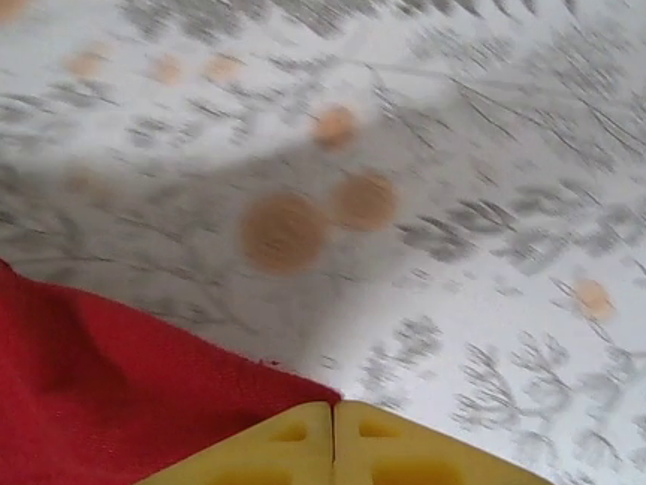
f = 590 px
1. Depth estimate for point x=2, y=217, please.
Roughly 291mm
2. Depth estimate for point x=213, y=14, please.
Roughly 294mm
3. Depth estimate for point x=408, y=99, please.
Roughly 270mm
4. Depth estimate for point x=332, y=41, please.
Roughly 281mm
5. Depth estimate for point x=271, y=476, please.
Roughly 73mm
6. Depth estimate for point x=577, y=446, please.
Roughly 235mm
